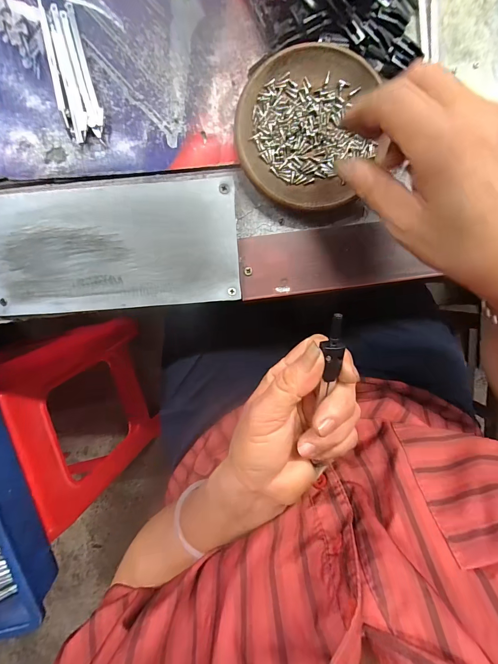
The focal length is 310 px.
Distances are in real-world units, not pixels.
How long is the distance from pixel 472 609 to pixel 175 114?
370 mm

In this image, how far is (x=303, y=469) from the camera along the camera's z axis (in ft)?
0.714

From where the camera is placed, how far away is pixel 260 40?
0.237 m

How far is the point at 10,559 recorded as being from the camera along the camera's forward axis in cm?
38.4

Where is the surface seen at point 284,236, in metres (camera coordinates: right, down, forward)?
(0.029, -0.078, 0.256)

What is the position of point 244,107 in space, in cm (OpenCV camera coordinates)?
(-0.3, -16.5, 22.8)

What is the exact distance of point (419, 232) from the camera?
0.169m

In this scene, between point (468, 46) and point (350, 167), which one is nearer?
point (350, 167)

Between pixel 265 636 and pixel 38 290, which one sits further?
pixel 38 290

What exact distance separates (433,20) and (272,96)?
13.7 cm

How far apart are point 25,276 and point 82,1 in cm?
20.8

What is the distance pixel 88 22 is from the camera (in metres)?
0.232

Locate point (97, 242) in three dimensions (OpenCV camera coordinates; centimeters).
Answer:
(-11.9, -7.0, 24.4)

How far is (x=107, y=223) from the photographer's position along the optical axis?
0.244 m

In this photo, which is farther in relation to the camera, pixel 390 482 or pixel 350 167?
pixel 390 482

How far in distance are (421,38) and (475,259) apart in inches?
7.93

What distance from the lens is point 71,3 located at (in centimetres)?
22.9

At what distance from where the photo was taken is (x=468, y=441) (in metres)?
0.237

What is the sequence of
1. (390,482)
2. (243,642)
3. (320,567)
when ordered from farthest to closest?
(390,482) → (320,567) → (243,642)

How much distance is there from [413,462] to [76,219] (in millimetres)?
320

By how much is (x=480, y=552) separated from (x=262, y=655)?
0.139m

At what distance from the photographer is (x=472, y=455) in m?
0.226

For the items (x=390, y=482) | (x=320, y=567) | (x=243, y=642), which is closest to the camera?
(x=243, y=642)
